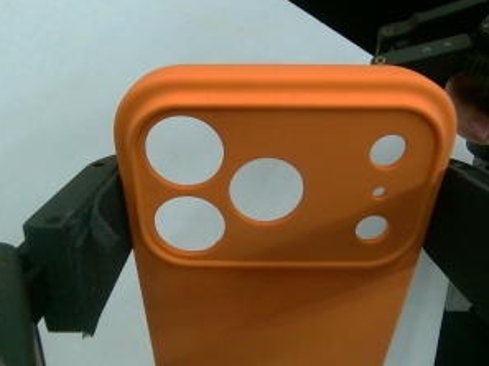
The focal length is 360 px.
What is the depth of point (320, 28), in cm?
46.9
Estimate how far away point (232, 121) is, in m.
0.07
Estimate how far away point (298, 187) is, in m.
0.32
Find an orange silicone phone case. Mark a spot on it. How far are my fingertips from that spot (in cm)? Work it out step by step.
Where the fingertips would meet: pixel (269, 174), depth ~ 11.2 cm
Orange silicone phone case: pixel (287, 295), depth ~ 9.5 cm
Forward = object depth - fingertip depth = 9.5 - 11.2 = -1.7 cm
Right of the fingertips ~ 0.3 cm
Down from the fingertips ~ 3.2 cm
Total distance = sqrt(forward**2 + right**2 + down**2) = sqrt((-1.7)**2 + 0.3**2 + 3.2**2) = 3.6 cm
